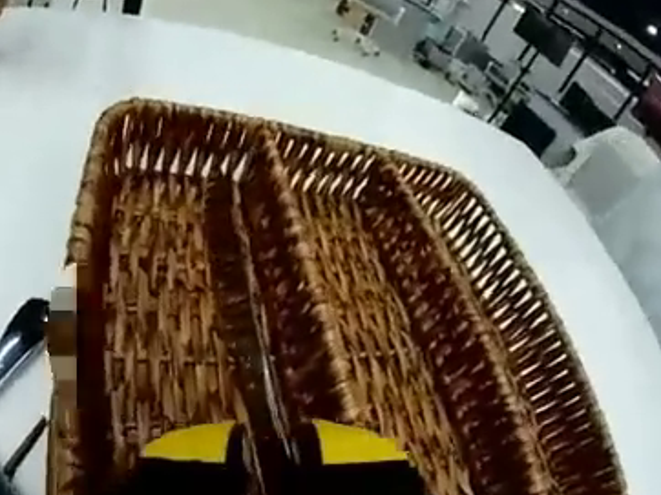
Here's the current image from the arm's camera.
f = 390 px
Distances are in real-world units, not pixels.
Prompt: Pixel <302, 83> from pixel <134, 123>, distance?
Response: 26.8 centimeters

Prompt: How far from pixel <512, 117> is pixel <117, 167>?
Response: 421.3 centimeters

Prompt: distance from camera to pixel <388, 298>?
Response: 22.0 centimeters

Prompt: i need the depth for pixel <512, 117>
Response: 361.1 centimeters

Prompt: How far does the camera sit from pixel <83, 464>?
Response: 6.7 centimeters

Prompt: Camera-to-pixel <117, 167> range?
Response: 17.9 centimeters

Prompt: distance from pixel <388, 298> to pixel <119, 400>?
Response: 15.2 centimeters

